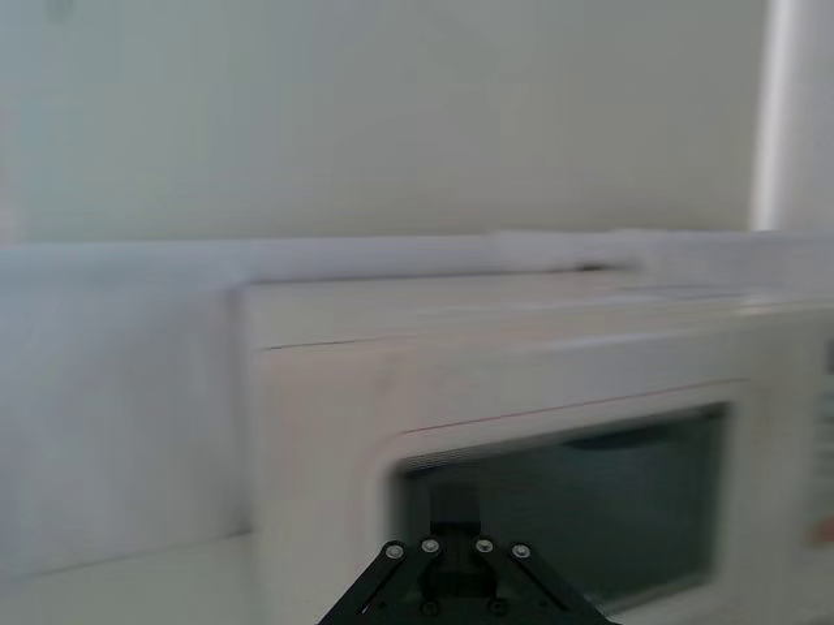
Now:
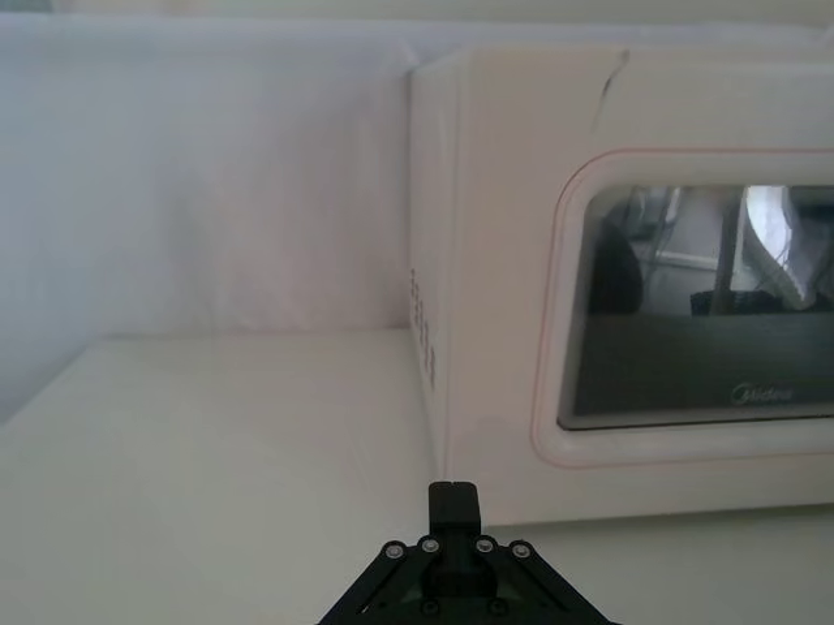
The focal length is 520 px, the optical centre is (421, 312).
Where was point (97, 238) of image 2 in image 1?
out of view
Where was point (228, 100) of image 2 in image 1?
[37, 326]
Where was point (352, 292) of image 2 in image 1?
[188, 506]
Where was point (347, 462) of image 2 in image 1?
out of view
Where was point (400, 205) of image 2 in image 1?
[236, 410]
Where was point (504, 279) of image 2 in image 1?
[316, 558]
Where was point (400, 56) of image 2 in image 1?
[226, 274]
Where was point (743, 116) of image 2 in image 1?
[504, 388]
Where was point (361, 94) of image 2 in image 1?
[188, 310]
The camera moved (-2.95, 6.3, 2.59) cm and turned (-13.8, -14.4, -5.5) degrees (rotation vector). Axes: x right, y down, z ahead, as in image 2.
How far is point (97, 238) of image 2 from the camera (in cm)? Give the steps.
Match in image 1: out of view, so can't triangulate
Estimated depth ≈ 48.7 cm
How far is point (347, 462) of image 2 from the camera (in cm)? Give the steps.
Match in image 1: out of view, so can't triangulate
Estimated depth ≈ 36.4 cm
